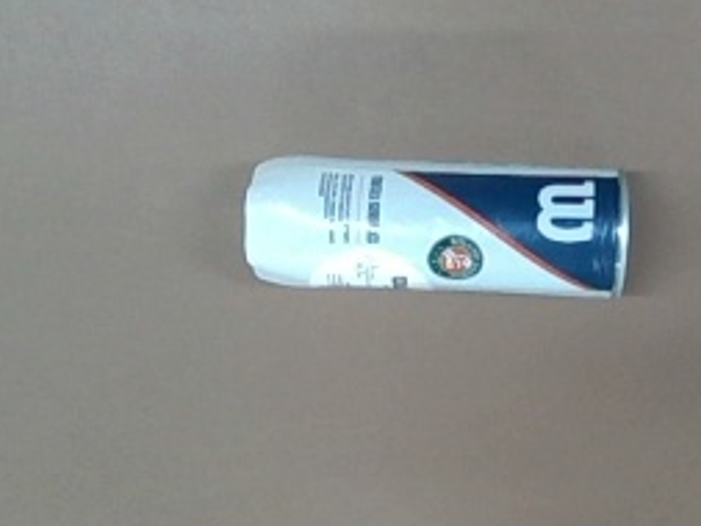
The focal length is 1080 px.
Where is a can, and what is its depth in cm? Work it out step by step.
Pixel: (328, 222)
Edges: (245, 219), (627, 233)
Span in pixels = √((627 − 245)² + (233 − 219)²) = 382 px
Physical span ≈ 21.1 cm
Depth = focal length × physical span ÷ span in pixels = 1080 × 21.1 ÷ 382 = 59.7 cm
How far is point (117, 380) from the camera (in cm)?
67.8
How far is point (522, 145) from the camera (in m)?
0.655
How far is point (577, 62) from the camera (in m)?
0.646
